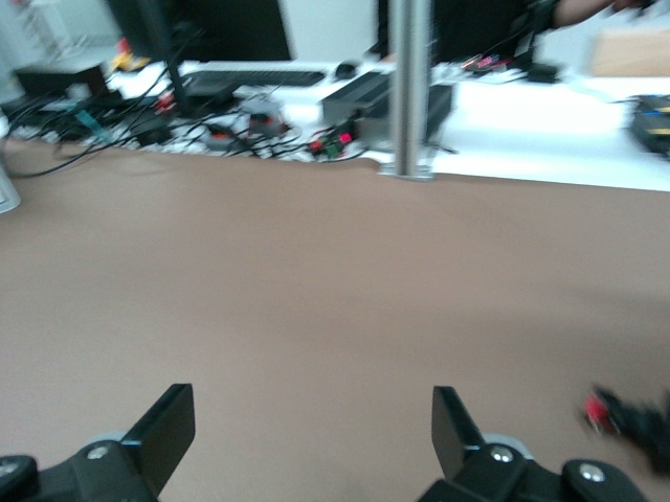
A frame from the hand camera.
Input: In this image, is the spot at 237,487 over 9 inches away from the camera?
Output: yes
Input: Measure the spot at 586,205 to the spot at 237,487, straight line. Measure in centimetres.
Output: 54.3 centimetres
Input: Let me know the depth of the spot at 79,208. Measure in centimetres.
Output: 64.7 centimetres
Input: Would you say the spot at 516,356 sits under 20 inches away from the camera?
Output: yes
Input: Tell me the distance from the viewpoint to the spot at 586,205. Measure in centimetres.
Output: 55.2 centimetres
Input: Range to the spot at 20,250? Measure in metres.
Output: 0.566 metres
